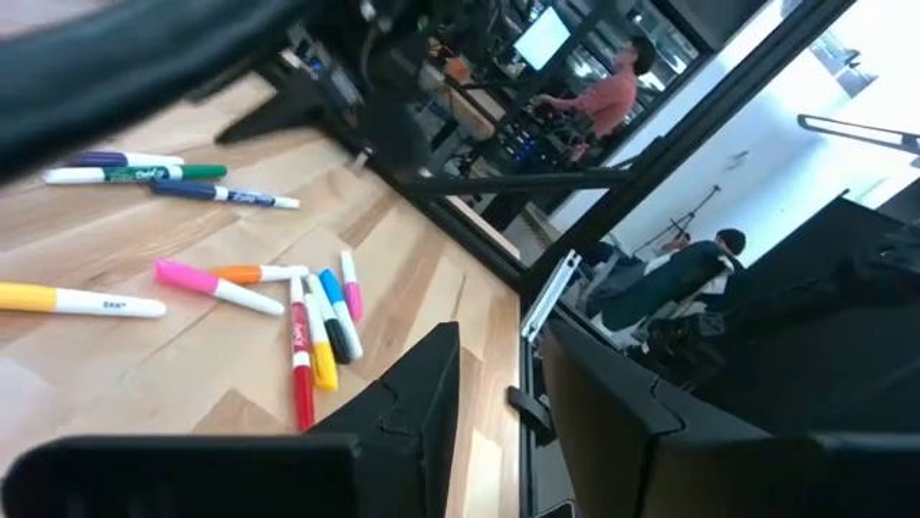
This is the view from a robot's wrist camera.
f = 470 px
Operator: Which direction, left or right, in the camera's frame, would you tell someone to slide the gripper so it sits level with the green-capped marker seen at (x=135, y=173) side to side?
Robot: Left.
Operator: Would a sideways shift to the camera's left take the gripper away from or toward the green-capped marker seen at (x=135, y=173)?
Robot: Toward.
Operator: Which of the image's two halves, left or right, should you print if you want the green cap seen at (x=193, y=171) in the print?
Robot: Left.
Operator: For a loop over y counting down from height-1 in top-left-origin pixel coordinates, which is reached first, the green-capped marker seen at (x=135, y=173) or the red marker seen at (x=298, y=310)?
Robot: The red marker.
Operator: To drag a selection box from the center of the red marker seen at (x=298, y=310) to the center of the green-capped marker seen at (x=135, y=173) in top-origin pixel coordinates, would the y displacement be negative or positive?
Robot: Negative.
